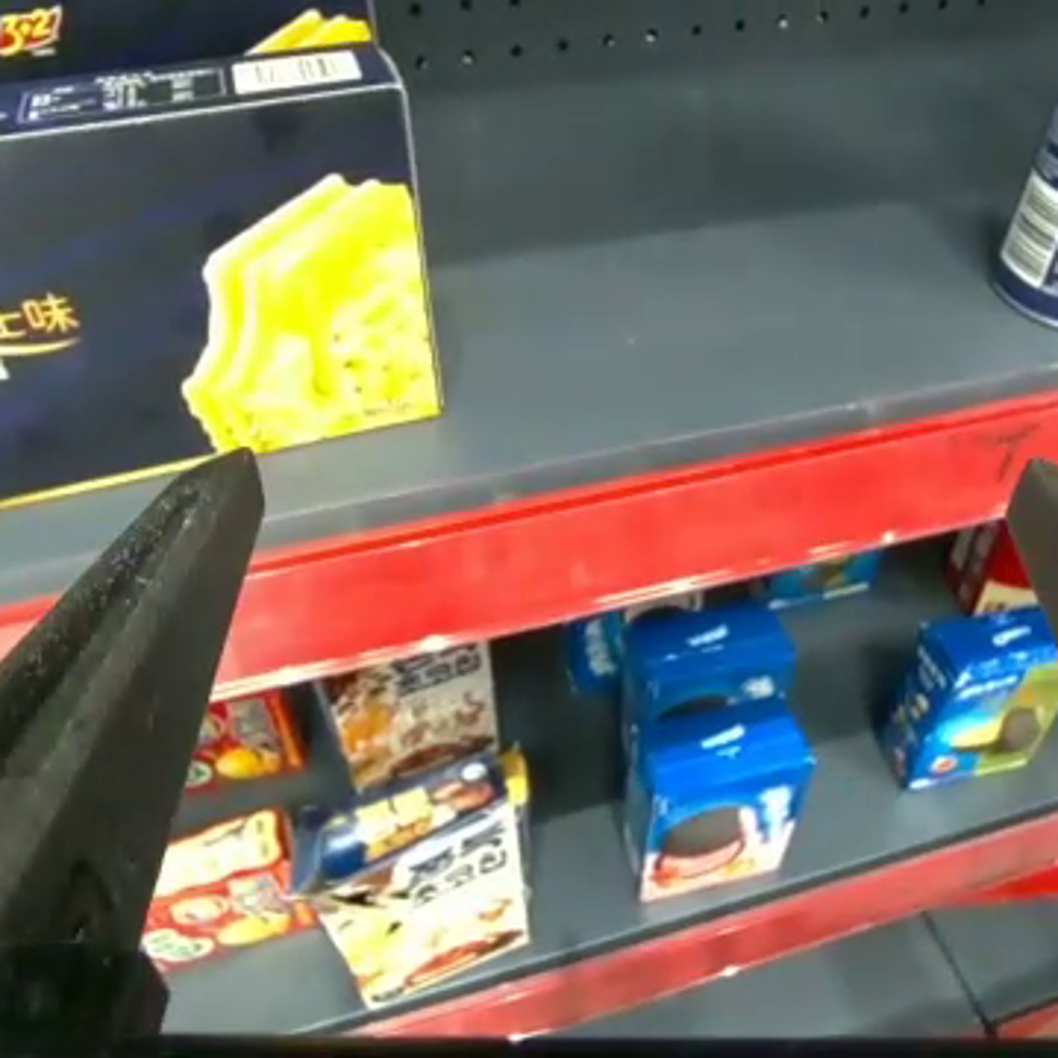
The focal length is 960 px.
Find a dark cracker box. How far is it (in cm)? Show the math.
Pixel: (60, 277)
Edge pixels: (31, 85), (79, 488)
Apparent span = sqrt((79 - 31)^2 + (488 - 85)^2) = 406 px
Actual span ≈ 10.6 cm
Distance from the camera = focal length * actual span / apparent span = 960 * 10.6 / 406 = 25.1 cm
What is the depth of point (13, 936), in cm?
6.8
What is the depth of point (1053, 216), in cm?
32.5
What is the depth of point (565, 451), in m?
0.293
